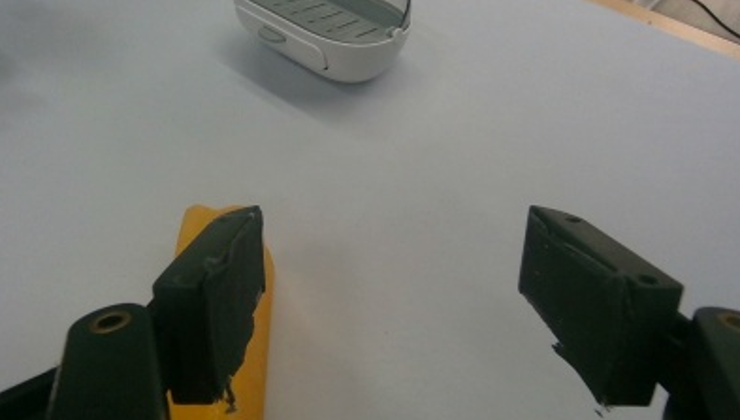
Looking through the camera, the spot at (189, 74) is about 31 centimeters away.
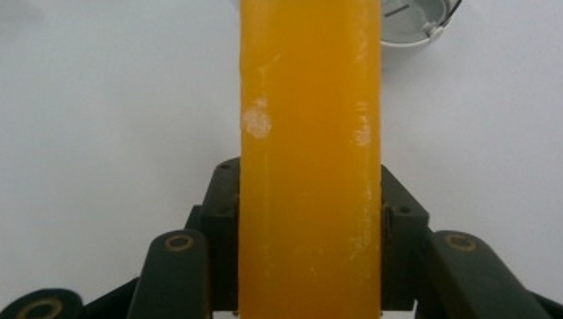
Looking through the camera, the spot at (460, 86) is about 24 centimeters away.
